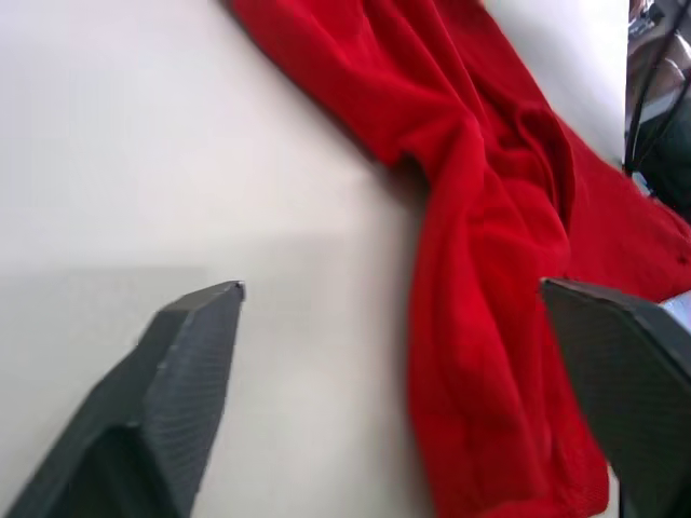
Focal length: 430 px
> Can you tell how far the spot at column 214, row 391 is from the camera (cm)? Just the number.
7.9
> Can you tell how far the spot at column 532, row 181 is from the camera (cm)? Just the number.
18.7
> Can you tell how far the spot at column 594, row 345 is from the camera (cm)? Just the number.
7.8
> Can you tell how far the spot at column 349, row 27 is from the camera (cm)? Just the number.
17.6
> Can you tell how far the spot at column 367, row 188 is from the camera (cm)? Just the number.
15.7
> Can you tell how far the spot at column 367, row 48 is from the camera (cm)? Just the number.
16.8
